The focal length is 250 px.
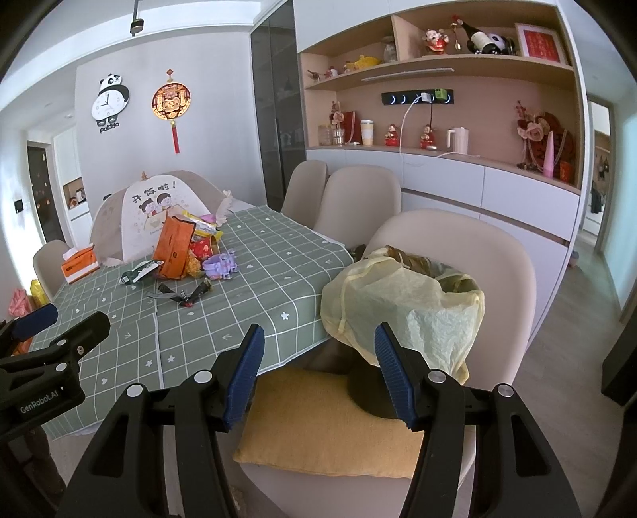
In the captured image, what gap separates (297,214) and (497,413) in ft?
5.01

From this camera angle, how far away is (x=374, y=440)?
0.38m

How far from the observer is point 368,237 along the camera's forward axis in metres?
1.18

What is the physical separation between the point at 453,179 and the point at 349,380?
2.927ft

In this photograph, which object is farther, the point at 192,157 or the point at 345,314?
the point at 192,157

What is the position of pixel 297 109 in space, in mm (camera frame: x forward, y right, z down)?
(1560, -157, -1177)

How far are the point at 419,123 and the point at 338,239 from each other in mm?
840

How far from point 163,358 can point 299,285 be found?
10.86 inches

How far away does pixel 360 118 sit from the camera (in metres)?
1.49

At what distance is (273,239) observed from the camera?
65.7 centimetres

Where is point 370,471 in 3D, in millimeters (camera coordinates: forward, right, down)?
(346, 99, 387)

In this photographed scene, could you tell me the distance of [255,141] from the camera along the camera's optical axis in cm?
221.7

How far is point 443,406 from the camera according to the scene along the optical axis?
61mm

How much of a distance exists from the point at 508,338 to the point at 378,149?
1.12 metres

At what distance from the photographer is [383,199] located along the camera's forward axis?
1.05 metres

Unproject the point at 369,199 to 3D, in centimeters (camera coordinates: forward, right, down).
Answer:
(109.7, 23.3, -31.6)

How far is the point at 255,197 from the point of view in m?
2.49

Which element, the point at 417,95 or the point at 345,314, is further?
the point at 417,95

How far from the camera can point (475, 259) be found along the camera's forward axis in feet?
1.30

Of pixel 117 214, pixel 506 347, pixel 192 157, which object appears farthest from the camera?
pixel 192 157

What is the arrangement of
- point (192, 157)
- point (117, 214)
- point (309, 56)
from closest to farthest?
point (117, 214) → point (309, 56) → point (192, 157)

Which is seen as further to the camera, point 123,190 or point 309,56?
point 309,56

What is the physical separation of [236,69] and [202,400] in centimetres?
272.4
